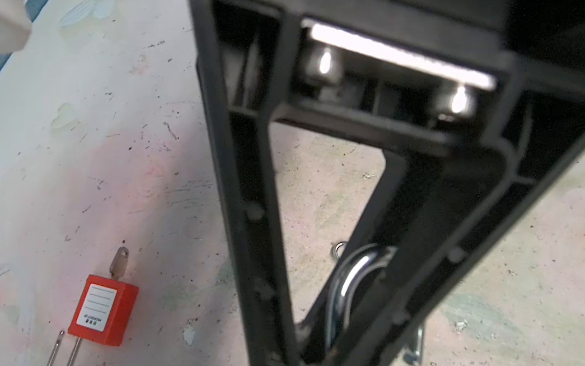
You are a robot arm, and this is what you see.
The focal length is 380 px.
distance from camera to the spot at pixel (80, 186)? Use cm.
37.7

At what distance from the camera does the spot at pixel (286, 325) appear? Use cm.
6.9

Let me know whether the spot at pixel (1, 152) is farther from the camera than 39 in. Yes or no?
no

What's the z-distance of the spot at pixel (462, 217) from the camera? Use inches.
2.5

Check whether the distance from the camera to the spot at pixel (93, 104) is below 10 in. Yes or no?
no

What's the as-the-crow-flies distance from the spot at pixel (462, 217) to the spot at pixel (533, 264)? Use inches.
9.4

